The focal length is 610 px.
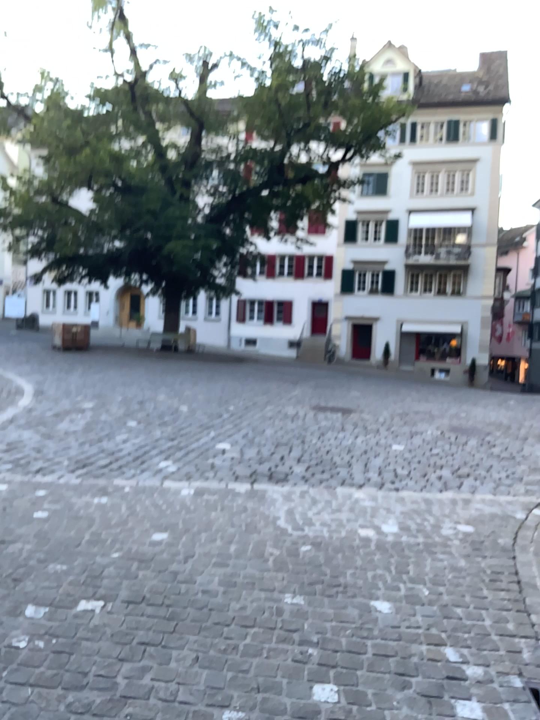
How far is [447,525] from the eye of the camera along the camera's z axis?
415 cm

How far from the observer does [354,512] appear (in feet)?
14.4

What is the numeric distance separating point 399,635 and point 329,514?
1607 millimetres

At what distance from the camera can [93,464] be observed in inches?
192

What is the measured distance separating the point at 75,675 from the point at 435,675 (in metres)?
1.39

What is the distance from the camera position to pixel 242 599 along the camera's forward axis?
2916mm

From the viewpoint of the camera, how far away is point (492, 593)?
3.18m

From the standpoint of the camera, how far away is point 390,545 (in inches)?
148

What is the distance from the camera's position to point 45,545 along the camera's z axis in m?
3.37

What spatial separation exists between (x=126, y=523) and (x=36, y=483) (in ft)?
3.03

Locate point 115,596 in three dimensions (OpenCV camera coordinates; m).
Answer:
(-0.72, 1.15, 2.85)

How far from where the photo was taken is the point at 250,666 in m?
2.35

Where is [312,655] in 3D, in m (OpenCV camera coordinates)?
(0.18, 1.24, 2.48)

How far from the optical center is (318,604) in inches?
115

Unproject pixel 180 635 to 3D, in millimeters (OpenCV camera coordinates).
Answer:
(-373, 1189, 2541)
